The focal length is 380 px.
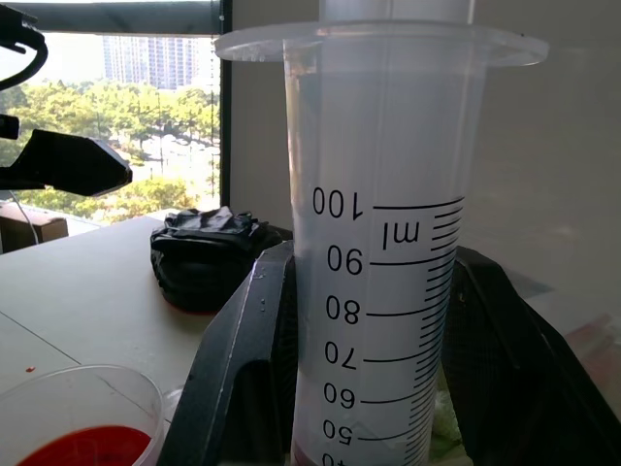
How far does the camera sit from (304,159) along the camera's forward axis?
67mm

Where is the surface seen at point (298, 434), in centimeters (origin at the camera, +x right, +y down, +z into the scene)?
(-0.2, 4.5, 8.5)

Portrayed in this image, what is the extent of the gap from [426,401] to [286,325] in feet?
0.124

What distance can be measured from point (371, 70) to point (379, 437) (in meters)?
0.071

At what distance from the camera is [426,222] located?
0.216ft

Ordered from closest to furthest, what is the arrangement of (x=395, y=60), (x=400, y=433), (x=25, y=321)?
(x=395, y=60) < (x=400, y=433) < (x=25, y=321)

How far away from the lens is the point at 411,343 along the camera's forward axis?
0.243ft

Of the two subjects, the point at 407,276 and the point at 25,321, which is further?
the point at 25,321

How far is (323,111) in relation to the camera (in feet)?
0.207

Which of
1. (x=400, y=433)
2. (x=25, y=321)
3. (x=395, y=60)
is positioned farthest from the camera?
(x=25, y=321)

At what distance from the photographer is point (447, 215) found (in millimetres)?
67

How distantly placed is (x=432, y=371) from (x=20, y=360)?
1.476ft

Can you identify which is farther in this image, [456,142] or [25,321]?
[25,321]

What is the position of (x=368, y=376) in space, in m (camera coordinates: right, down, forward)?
(0.012, 0.028, 0.075)

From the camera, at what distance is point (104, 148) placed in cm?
19.6

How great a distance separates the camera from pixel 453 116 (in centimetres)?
6.3

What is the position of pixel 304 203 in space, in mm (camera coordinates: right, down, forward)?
(0, -5, 70)

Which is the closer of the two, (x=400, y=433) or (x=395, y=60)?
(x=395, y=60)

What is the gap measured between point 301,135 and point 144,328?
0.448 metres

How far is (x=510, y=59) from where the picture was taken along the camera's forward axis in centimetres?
6.8

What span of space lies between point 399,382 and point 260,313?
0.109ft

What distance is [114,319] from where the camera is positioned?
46.2 cm

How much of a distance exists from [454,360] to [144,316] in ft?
1.530
